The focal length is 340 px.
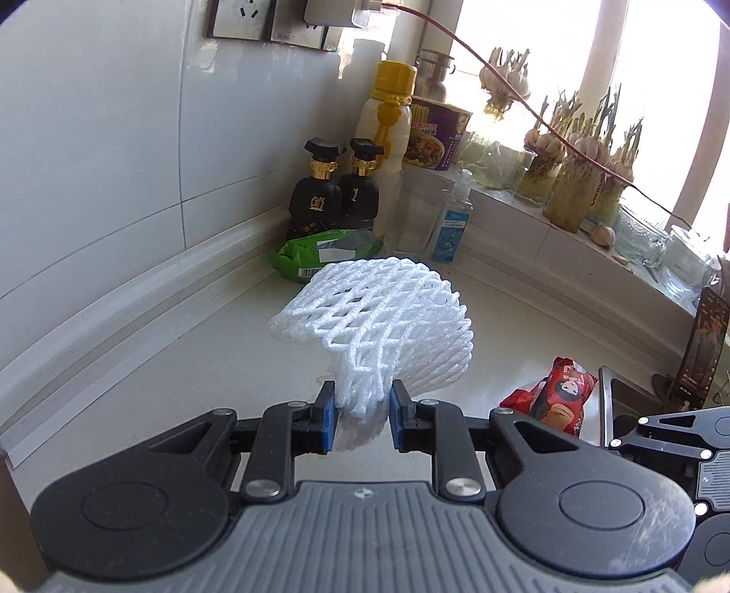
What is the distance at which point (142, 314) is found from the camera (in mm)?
247

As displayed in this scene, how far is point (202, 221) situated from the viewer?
28.2 centimetres

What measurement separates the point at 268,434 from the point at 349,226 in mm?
333

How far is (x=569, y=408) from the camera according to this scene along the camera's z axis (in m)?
0.239

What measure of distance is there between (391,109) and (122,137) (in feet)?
0.921

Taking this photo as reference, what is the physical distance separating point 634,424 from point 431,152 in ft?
1.541

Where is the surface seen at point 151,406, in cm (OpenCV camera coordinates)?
(-16.2, 7.6, 22.0)

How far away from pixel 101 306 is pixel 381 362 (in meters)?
0.225

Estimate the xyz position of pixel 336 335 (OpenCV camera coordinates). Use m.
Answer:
(-0.009, 0.011, 0.134)

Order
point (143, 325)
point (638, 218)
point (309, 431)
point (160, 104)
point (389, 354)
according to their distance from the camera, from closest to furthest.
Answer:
point (309, 431), point (389, 354), point (160, 104), point (143, 325), point (638, 218)

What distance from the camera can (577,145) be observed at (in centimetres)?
33.3

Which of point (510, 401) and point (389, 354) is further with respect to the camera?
point (510, 401)

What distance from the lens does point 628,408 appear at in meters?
0.334

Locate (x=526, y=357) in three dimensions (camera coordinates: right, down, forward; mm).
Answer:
(188, 57, 351)

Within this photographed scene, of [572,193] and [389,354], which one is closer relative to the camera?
[389,354]

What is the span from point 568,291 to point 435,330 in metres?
0.361

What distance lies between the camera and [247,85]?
0.793 ft

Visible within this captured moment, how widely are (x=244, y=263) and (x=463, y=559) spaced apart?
34.8cm

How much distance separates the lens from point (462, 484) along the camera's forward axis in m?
0.061

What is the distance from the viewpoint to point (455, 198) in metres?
0.404

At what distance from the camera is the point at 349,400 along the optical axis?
12.4cm

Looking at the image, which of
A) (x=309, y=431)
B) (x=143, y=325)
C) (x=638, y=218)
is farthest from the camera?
(x=638, y=218)

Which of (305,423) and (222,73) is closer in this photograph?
(305,423)
